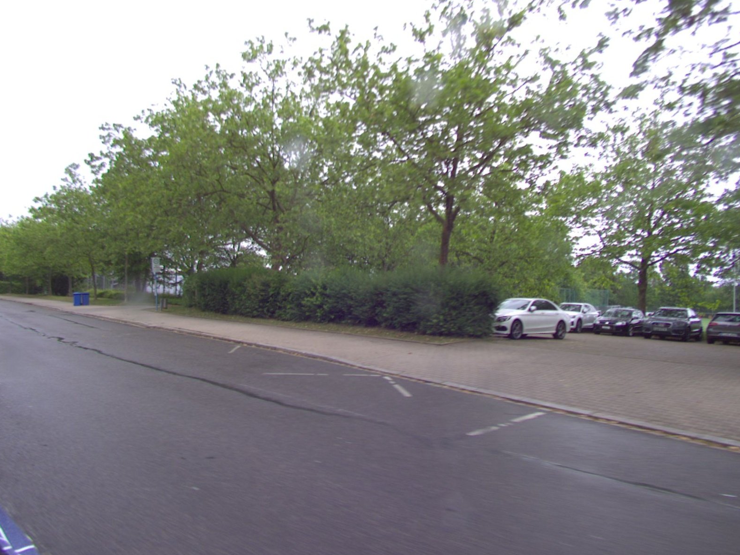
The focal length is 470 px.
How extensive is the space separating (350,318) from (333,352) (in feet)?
15.7

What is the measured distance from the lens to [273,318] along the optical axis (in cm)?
2120

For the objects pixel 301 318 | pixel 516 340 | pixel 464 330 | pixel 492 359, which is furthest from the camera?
pixel 301 318

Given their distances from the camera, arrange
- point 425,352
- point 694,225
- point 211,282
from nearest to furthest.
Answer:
1. point 425,352
2. point 694,225
3. point 211,282

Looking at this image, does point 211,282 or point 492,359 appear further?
point 211,282

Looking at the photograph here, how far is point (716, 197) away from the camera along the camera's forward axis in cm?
2296

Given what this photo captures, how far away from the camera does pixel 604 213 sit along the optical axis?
26.9 metres

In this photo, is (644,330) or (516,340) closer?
(516,340)

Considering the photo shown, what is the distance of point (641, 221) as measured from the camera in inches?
1143

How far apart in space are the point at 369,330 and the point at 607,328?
14.1 m

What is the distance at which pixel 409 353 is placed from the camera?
11.5 metres

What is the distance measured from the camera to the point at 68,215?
41170 millimetres

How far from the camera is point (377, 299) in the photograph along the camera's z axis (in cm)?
1584

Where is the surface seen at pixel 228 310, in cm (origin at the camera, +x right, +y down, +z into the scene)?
(-779, 179, 2543)

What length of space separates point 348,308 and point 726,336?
1628 centimetres

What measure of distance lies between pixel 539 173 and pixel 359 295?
27.7ft

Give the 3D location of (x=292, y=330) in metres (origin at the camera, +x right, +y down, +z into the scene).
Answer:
(-2.93, 1.96, 17.61)

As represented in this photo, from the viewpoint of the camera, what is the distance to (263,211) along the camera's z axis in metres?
26.2

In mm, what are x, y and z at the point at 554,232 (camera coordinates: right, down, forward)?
(11051, -2625, 28196)

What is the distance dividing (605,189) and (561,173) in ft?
11.0

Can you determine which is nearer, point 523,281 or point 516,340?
point 516,340

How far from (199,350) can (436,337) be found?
22.3 ft

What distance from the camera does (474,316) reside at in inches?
546
